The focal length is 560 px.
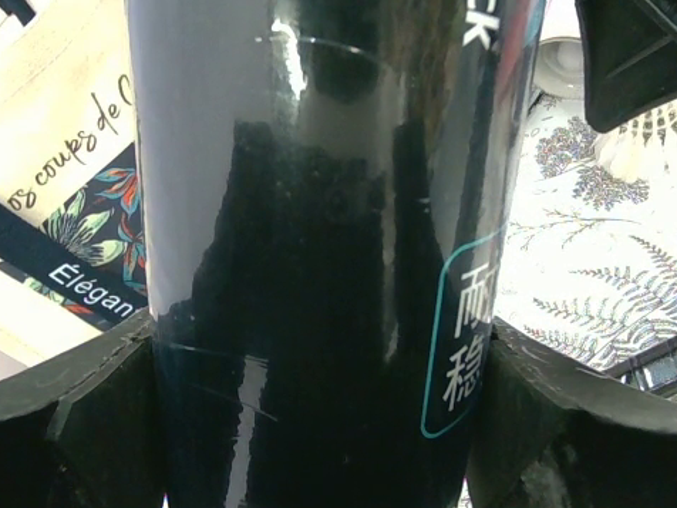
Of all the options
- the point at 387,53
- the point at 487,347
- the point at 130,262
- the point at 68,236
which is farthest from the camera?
the point at 130,262

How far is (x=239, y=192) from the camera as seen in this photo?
7.4cm

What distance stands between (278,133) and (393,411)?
0.151 ft

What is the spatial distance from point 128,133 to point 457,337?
35.5cm

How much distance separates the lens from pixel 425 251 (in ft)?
0.259

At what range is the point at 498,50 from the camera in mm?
74

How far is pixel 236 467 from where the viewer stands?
91 millimetres

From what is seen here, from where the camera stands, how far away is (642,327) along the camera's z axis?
32.6 centimetres

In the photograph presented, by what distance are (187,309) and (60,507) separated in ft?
0.100

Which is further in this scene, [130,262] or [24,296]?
[130,262]

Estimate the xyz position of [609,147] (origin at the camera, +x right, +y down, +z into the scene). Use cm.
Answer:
(18.8, -7.4, 38.5)

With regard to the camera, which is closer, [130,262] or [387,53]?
[387,53]

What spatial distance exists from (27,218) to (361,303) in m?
0.368

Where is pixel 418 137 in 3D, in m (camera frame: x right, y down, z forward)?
(0.010, -0.015, 0.072)

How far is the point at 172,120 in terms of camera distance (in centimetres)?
7.6

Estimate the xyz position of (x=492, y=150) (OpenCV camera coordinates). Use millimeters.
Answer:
(22, -15, 80)

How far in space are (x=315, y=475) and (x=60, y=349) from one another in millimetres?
424

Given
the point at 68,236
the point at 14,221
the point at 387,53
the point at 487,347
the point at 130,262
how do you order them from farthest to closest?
the point at 130,262
the point at 68,236
the point at 14,221
the point at 487,347
the point at 387,53

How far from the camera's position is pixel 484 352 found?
0.099 meters

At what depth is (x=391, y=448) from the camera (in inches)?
3.53

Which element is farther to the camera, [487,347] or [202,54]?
[487,347]

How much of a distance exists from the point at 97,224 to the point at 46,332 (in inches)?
4.01

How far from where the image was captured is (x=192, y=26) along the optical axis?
70mm
